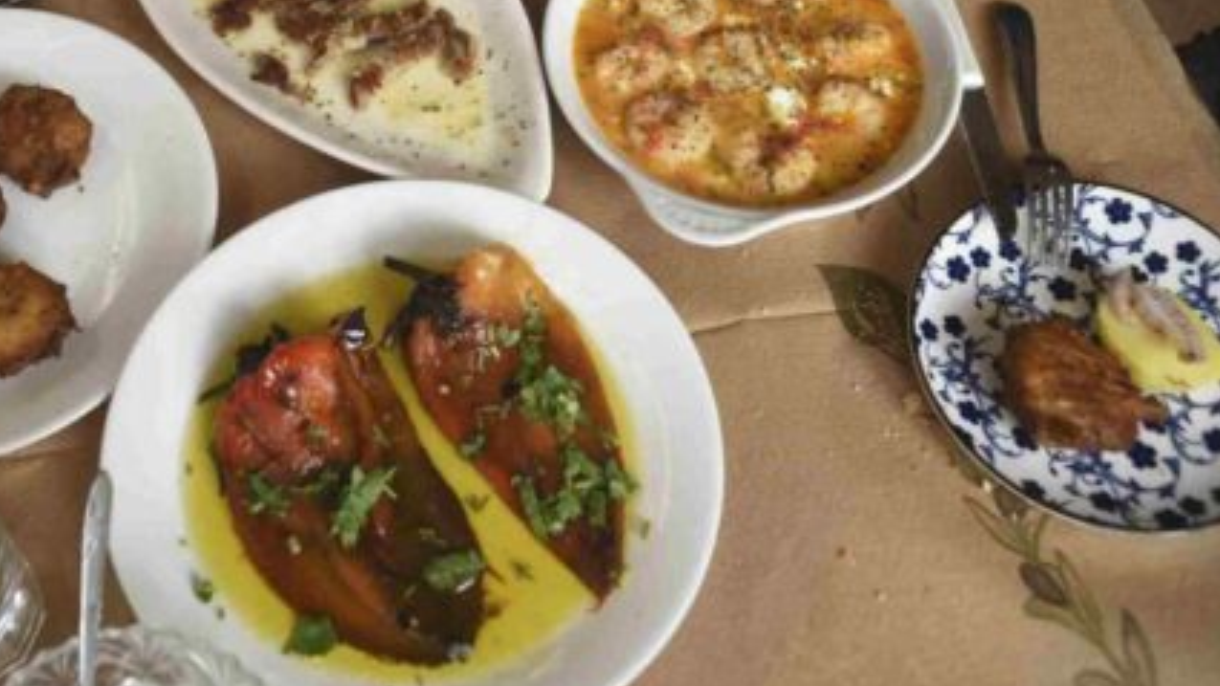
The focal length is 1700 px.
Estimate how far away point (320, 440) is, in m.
0.637
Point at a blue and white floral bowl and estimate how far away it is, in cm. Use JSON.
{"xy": [1029, 291], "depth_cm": 67.8}
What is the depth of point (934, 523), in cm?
64.0
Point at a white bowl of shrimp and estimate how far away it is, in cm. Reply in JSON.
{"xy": [756, 61], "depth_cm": 77.2}
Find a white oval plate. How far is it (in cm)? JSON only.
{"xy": [55, 233], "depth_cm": 72.6}
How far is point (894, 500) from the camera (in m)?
0.645
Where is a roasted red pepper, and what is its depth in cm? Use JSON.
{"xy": [345, 497], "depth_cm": 62.2}
